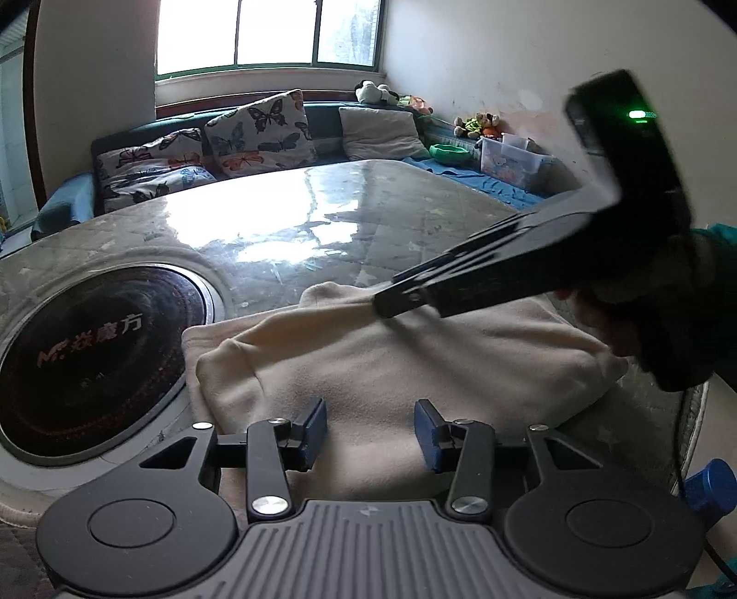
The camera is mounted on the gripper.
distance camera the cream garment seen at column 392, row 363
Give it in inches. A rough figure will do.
8 in.
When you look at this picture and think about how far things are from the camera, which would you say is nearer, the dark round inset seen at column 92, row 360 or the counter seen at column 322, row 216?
The dark round inset.
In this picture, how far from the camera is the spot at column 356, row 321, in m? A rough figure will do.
0.22 m.
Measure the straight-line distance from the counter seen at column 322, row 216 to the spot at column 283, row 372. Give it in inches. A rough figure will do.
11 in.
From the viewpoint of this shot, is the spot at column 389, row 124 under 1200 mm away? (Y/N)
N.
